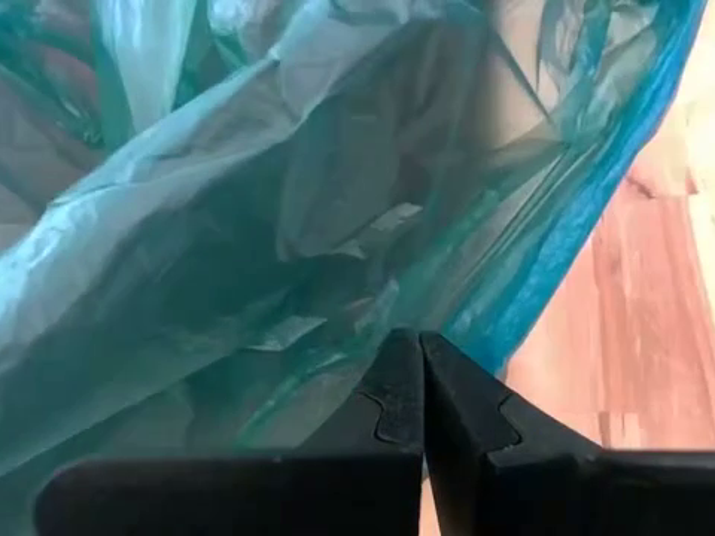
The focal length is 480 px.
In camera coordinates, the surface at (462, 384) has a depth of 8 cm.
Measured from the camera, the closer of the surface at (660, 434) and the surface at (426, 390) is the surface at (426, 390).
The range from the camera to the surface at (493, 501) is 6 cm.
